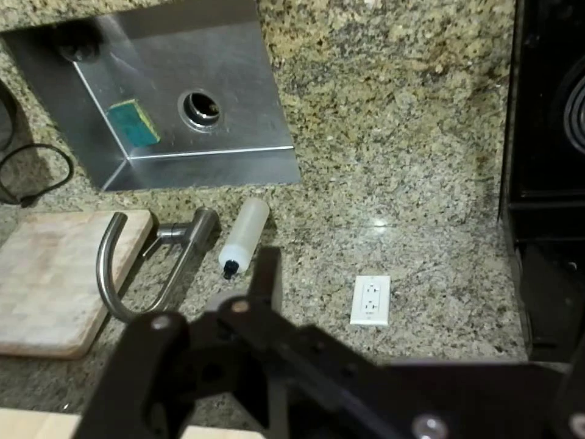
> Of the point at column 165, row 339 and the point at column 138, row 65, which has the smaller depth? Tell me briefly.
The point at column 165, row 339 is closest.
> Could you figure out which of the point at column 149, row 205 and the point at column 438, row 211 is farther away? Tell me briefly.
The point at column 149, row 205 is deeper.
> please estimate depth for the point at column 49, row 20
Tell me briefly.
About 33.7 inches from the camera.
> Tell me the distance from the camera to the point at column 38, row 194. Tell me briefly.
Roughly 47.2 inches.
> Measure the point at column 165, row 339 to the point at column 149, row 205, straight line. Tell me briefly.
I get 42.3 inches.
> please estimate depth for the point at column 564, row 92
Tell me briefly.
The point at column 564, row 92 sits about 25.7 inches away.
